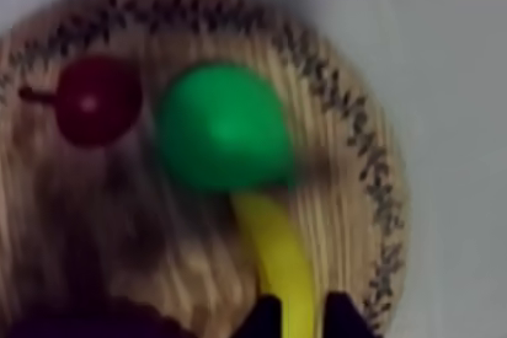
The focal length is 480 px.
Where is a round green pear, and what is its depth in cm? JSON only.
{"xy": [225, 148], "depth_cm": 21.1}
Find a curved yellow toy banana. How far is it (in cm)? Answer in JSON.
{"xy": [286, 277], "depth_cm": 25.1}
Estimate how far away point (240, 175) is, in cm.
22.1
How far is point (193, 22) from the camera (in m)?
0.24
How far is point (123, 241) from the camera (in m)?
0.25
